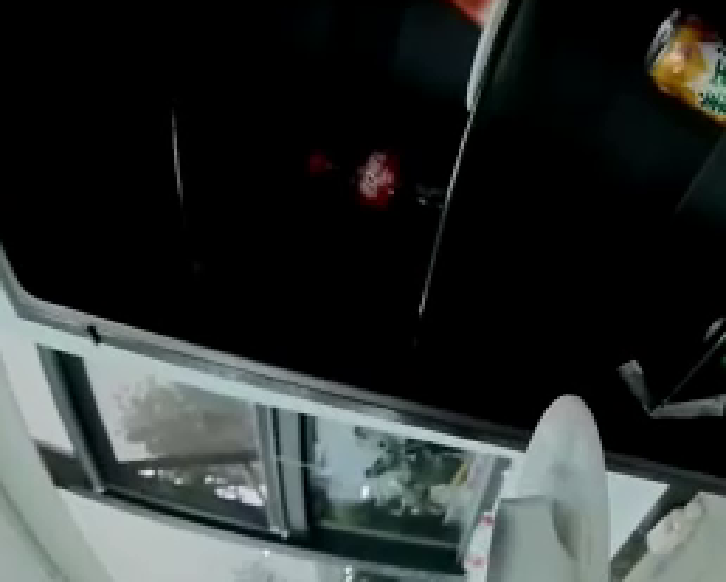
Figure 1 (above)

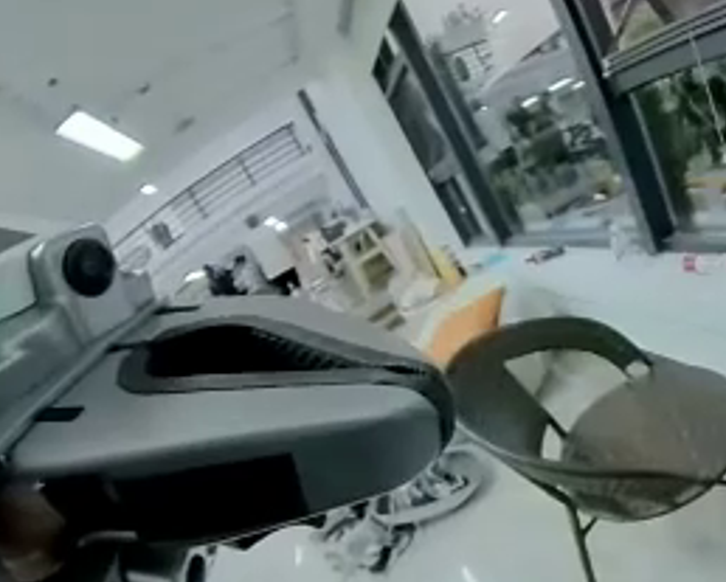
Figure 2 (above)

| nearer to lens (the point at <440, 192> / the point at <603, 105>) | the point at <603, 105> |
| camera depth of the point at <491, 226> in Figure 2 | 2898 mm |
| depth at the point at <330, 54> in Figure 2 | 3591 mm |
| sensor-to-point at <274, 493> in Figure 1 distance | 1348 mm |
